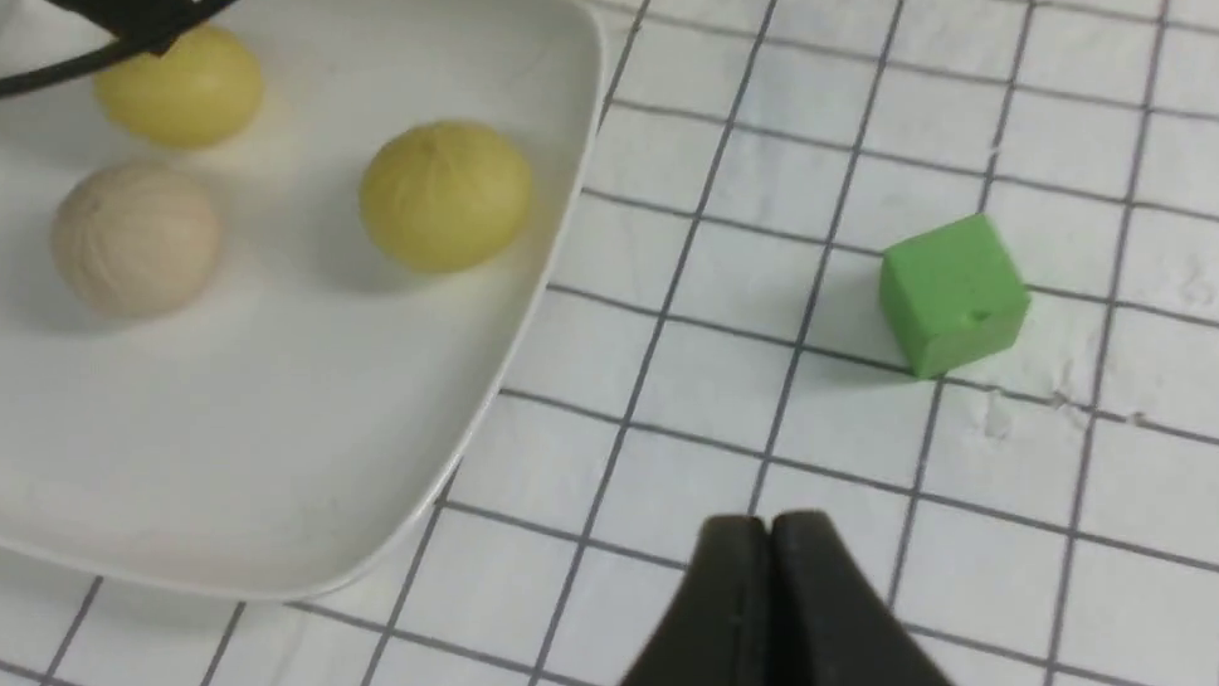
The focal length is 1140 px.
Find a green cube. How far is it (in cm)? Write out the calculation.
Location: (952, 293)
Edges: (888, 321), (1016, 270)
Apparent size = √((1016 − 888)² + (321 − 270)²) = 138 px
Physical size ≈ 4.3 cm
Depth = focal length × physical size / apparent size = 1140 × 4.3 / 138 = 35.5 cm
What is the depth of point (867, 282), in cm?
39.1
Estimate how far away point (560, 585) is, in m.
0.352
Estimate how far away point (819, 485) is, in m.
0.360
